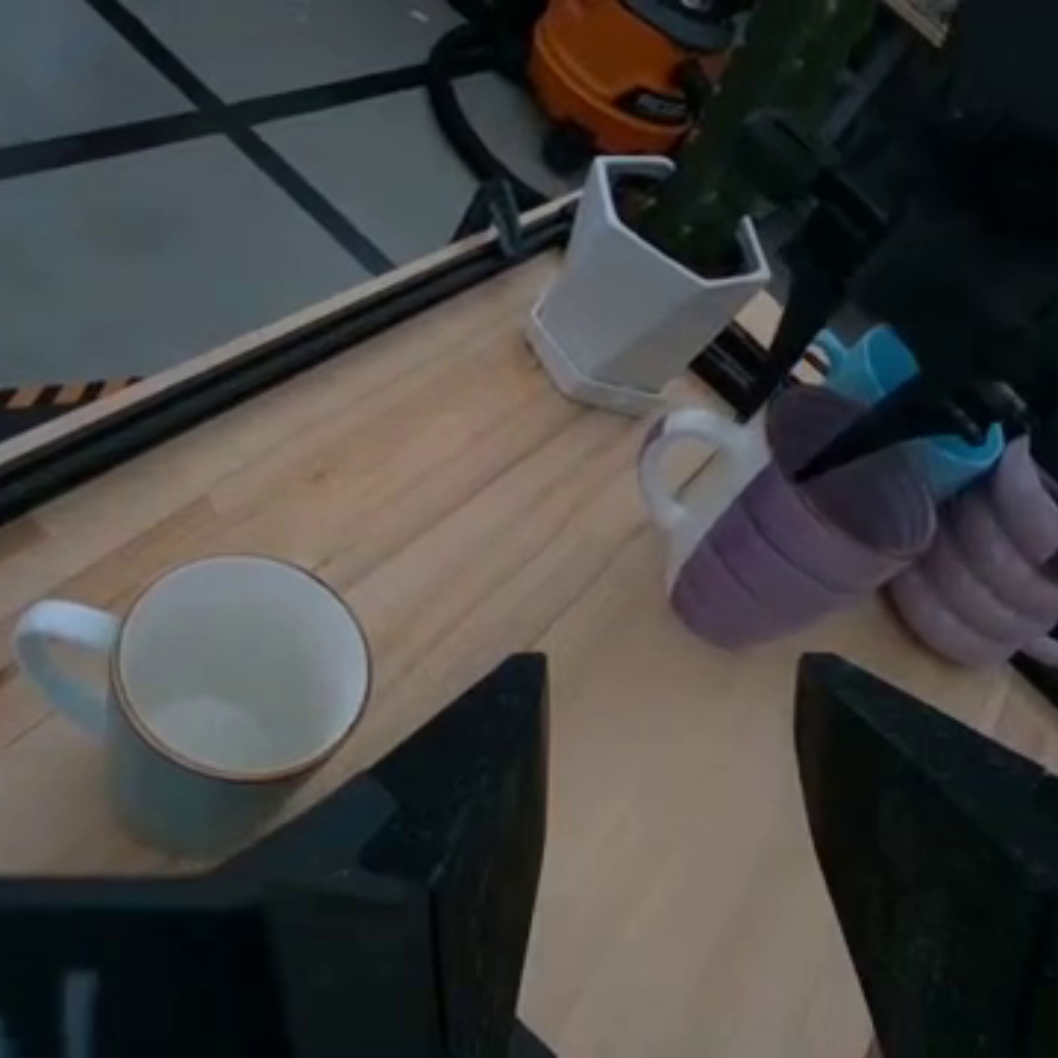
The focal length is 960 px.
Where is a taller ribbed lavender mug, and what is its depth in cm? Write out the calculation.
Pixel: (789, 548)
Edge pixels: (672, 538), (919, 473)
Size in pixels = √((919 - 672)² + (538 - 473)²) = 255 px
Physical size ≈ 10.7 cm
Depth = focal length · physical size / size in pixels = 960 · 10.7 / 255 = 40.3 cm
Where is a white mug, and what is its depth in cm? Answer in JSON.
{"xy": [227, 703], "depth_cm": 34.8}
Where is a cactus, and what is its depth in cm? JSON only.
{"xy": [789, 57], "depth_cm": 55.4}
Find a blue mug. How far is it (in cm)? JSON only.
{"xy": [868, 368], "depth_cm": 45.4}
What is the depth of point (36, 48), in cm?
195.4
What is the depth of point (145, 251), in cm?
178.3
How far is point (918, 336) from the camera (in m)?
0.293
